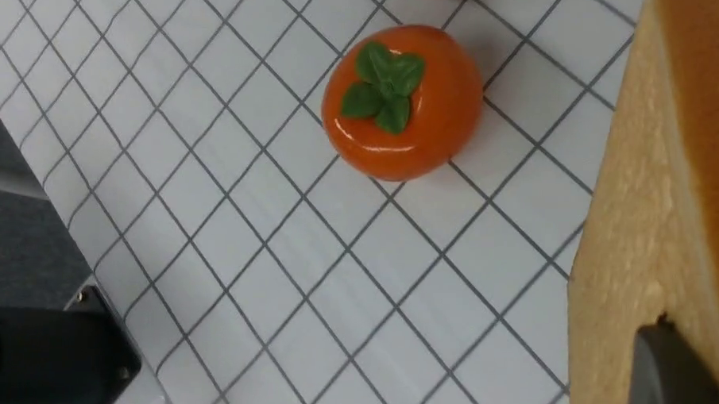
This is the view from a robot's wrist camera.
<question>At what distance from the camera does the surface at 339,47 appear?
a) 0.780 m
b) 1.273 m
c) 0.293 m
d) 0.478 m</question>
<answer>d)</answer>
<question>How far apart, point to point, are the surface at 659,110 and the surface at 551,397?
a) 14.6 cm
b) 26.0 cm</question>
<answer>b)</answer>
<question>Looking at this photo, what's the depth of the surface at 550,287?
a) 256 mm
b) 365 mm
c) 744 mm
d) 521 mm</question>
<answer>b)</answer>
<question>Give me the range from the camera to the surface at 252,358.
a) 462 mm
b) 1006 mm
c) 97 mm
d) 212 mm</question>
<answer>a)</answer>
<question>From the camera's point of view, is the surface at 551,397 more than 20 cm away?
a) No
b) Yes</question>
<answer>b)</answer>
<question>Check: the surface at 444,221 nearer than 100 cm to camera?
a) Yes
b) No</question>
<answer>a)</answer>
